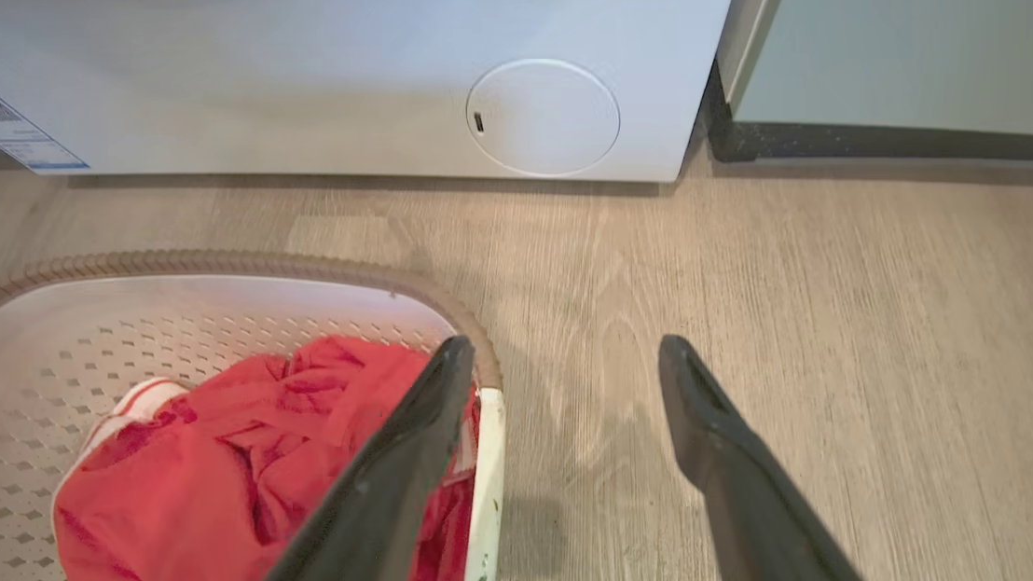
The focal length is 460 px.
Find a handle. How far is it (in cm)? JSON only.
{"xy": [488, 479], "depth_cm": 16.8}
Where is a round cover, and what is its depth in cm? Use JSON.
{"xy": [543, 117], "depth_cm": 32.5}
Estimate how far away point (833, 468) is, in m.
0.312
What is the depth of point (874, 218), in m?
0.406
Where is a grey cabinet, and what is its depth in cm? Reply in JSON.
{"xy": [943, 32], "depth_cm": 26.7}
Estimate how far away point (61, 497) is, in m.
0.240
